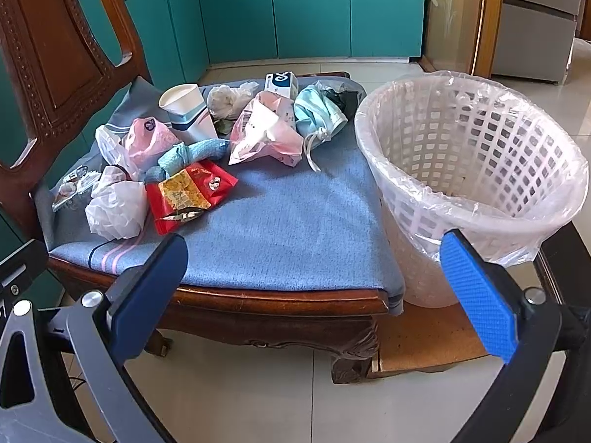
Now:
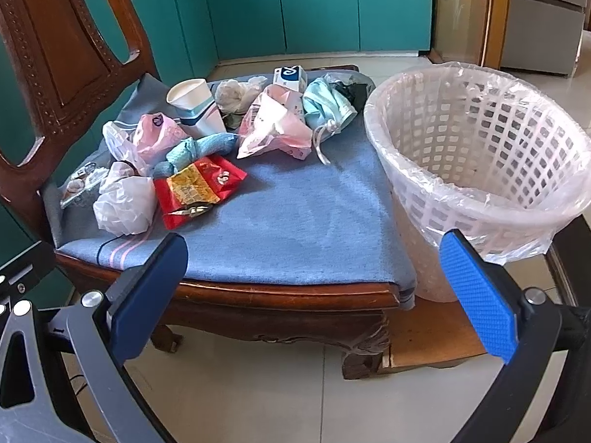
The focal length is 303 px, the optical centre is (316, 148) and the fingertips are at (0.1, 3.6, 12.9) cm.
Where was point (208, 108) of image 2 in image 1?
[200, 114]
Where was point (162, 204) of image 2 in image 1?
[153, 209]
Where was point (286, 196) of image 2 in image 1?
[276, 203]
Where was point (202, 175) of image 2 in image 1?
[193, 180]
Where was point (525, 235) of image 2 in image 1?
[512, 244]
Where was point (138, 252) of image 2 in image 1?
[131, 256]
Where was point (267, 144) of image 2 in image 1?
[258, 151]
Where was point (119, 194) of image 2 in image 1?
[112, 198]
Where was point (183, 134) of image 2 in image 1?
[174, 139]
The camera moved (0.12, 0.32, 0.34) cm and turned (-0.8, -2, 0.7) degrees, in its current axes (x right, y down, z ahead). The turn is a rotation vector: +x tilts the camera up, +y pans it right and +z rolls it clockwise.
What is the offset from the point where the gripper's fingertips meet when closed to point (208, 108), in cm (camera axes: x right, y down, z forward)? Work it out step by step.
Match in image 1: (200, 114)
Lens distortion: small
Corrected for the turn = (200, 114) rotated by (0.8, 2, -0.7) degrees = (211, 112)
Shift in y = 112 − 108 = 4 px, too small to triangulate
Depth by eye ≈ 33.4 cm
Right of the camera ≈ -12.5 cm
Down from the camera ≈ -4.6 cm
From the fingertips = (right, down, depth) − fingertips = (-12.5, -4.6, 33.4) − (0.1, 3.6, 12.9) = (-12.6, -8.2, 20.5) cm
Between the fingers? no
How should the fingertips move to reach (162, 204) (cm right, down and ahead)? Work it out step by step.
Match in image 1: (153, 209)
Lens distortion: too large to triangulate
Depth by eye ≈ 26.7 cm
Right of the camera ≈ -15.2 cm
Down from the camera ≈ 5.5 cm
From the fingertips = (right, down, depth) − fingertips = (-15.2, 5.5, 26.7) − (0.1, 3.6, 12.9) = (-15.3, 1.9, 13.8) cm
Between the fingers? no
